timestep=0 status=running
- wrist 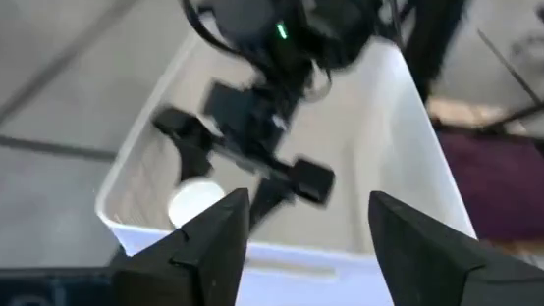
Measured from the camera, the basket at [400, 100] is 17.2 inches away.
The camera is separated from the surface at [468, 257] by 2.4 inches.
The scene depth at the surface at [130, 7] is 107.2 inches.
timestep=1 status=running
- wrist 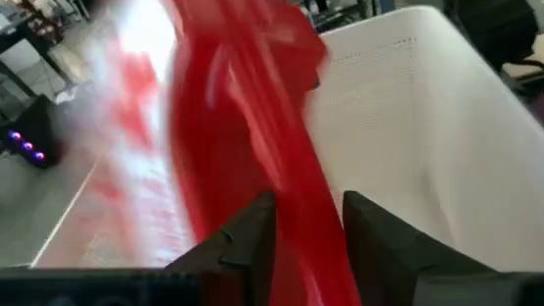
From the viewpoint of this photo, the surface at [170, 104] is 4.9 inches away.
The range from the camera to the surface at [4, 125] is 107.8 inches.
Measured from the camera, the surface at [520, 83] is 14.6 inches away.
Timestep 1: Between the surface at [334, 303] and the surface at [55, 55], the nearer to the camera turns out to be the surface at [334, 303].
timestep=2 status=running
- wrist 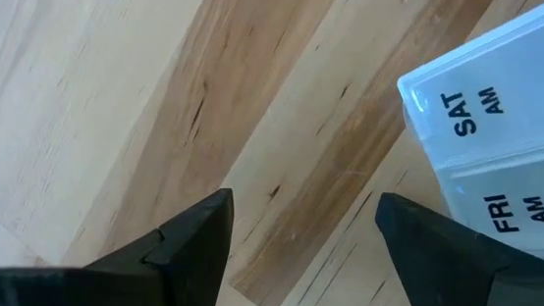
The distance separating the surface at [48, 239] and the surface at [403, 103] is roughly 6.4 inches.
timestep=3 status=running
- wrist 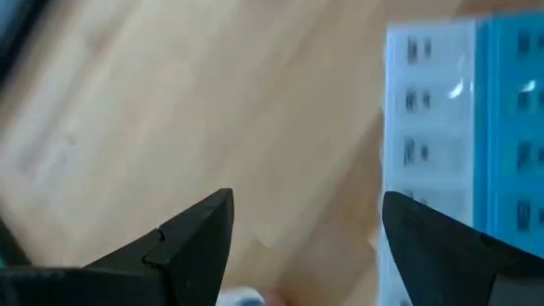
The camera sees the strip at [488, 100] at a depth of 5.8 inches.
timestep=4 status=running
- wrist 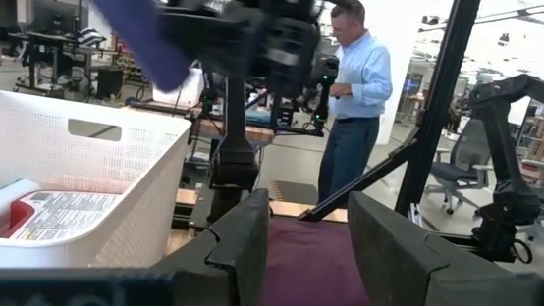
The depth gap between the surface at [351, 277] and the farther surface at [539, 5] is 145.5 inches.
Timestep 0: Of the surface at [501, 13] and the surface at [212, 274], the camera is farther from the surface at [501, 13].
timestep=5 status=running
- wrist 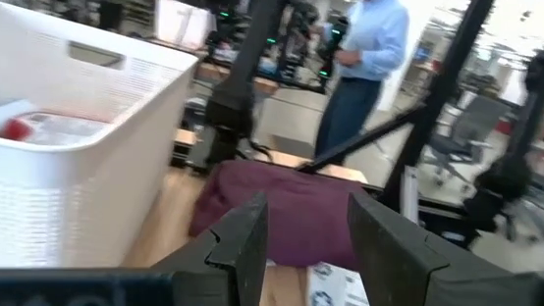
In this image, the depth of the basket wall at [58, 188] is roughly 7.0 inches.
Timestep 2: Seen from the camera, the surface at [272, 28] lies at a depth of 4.7 inches.
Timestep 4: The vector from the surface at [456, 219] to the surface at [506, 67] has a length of 108.9 inches.
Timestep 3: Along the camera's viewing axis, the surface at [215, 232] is 3.4 inches out.
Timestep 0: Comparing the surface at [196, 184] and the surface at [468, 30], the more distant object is the surface at [468, 30].
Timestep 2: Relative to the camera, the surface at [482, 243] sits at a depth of 2.6 inches.
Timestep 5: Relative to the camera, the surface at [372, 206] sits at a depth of 3.6 inches.
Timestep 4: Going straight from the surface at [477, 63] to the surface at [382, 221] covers 220.9 inches.
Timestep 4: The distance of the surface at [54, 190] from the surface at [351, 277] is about 18.2 inches.
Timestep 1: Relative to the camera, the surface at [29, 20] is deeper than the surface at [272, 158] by 136.4 inches.
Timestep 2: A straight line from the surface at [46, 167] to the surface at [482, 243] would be 6.6 inches long.
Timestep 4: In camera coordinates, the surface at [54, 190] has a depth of 19.3 inches.
